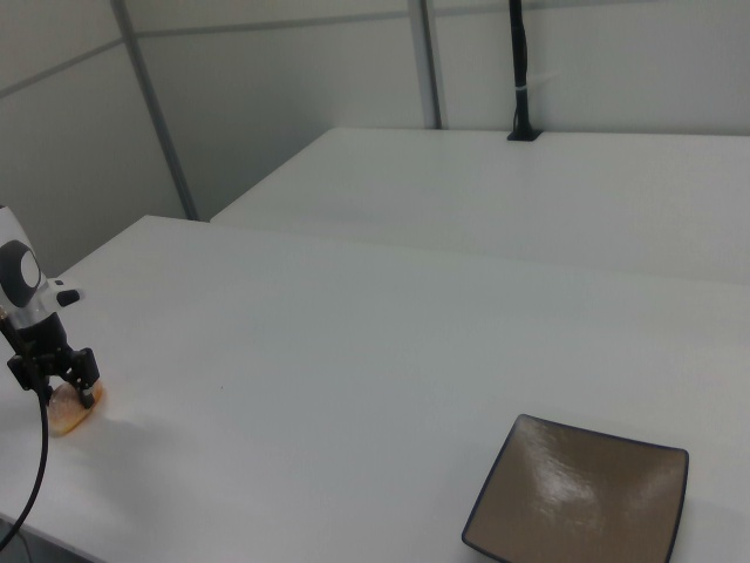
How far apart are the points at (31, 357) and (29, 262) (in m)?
0.177
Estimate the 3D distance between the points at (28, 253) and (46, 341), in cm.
16.0
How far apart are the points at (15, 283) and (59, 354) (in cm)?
19.8
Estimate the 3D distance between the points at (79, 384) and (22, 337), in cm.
11.8
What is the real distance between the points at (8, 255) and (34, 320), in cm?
14.4
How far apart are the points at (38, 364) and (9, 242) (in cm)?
22.8
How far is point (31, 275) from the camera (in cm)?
99.5
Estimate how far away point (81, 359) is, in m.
1.115
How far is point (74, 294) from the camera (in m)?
1.103
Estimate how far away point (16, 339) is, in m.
1.083
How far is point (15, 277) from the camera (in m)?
0.958
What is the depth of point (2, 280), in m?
0.943
